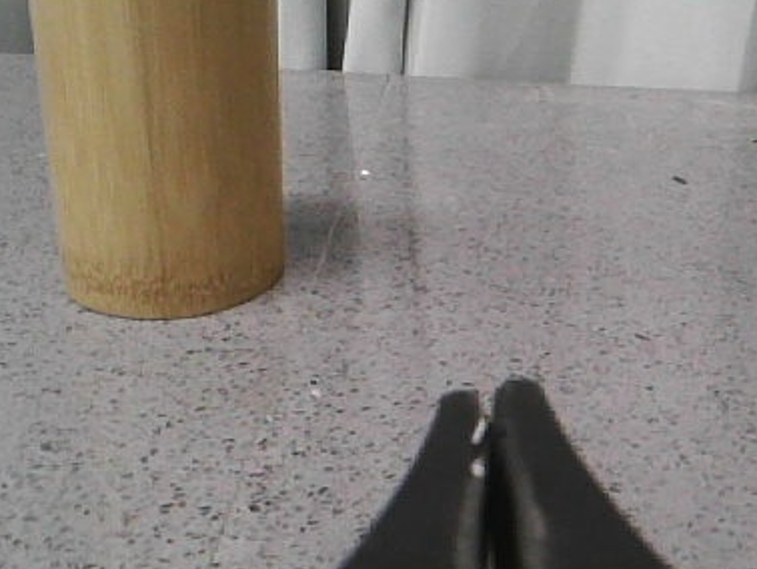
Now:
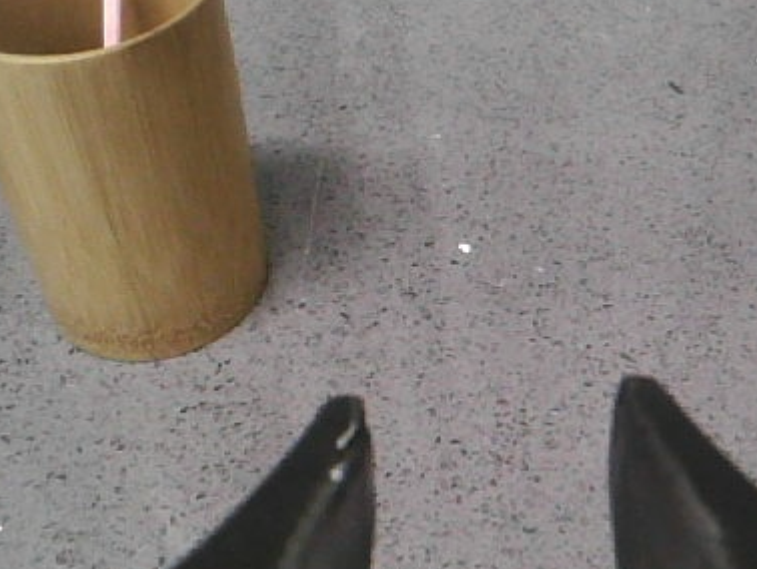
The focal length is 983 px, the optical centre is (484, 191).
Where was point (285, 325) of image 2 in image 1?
[297, 303]
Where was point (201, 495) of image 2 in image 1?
[200, 409]
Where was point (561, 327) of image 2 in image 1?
[574, 315]
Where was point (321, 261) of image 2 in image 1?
[336, 266]
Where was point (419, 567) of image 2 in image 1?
hidden
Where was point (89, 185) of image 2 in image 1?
[135, 83]
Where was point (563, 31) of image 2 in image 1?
[571, 146]
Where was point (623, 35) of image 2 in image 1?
[627, 150]
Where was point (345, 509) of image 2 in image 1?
on the gripper
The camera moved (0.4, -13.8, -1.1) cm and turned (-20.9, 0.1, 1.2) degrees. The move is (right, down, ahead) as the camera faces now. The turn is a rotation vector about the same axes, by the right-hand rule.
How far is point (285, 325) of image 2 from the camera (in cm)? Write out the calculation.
Match in image 1: (297, 303)
Lens distortion: small
With the camera's turn undone = (297, 303) rotated by (20.9, -0.1, -1.2) degrees = (289, -57)
Parallax in y = -57 − 325 = -382 px
Pixels from centre = -57 − 191 = -248 px
Depth = (focal length × move down − pixels from centre × move ahead) ÷ parallax = (983 × (-13.8) − (-248) × (-1.1)) ÷ (-382) = (-13565.4 − 272.8) ÷ (-382) = -13838.2 ÷ (-382) = 36.2 cm
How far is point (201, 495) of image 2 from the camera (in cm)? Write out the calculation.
Match in image 1: (200, 409)
Lens distortion: small
With the camera's turn undone = (200, 409) rotated by (20.9, -0.1, -1.2) degrees = (203, 52)
Parallax in y = 52 − 495 = -443 px
Pixels from centre = 52 − 191 = -139 px
Depth = (focal length × move down − pixels from centre × move ahead) ÷ parallax = (983 × (-13.8) − (-139) × (-1.1)) ÷ (-443) = (-13565.4 − 152.9) ÷ (-443) = -13718.3 ÷ (-443) = 31.0 cm
